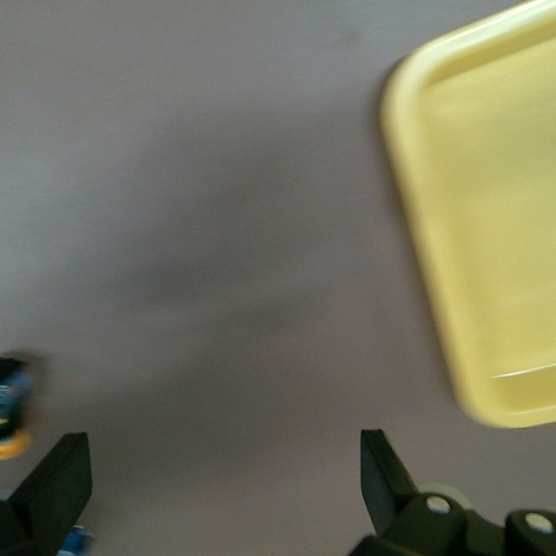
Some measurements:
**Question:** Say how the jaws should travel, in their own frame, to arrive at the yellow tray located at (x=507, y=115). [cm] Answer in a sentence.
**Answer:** To bring the fingertips to the yellow tray located at (x=507, y=115), the gripper must move 16.4cm right, 14.1cm up and 12.7cm forward.

